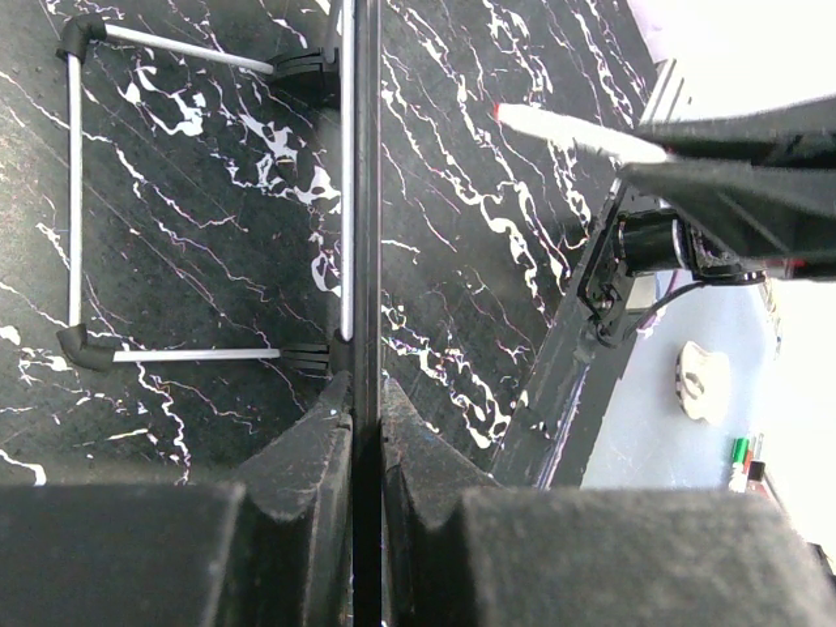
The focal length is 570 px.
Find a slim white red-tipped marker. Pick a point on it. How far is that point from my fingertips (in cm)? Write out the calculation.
Where the fingertips would meet: at (364, 386), depth ≈ 14.9 cm
Slim white red-tipped marker: at (570, 131), depth ≈ 22.6 cm
Ahead = object depth - fingertip depth = 22.6 - 14.9 = 7.7 cm
Right of the fingertips ≈ 8.1 cm
Down from the fingertips ≈ -9.3 cm
Straight-line distance = √(ahead² + right² + down²) = √(7.7² + 8.1² + (-9.3)²) = 14.5 cm
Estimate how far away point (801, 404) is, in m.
0.943
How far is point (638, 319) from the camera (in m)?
0.594
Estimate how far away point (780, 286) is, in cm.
97.6
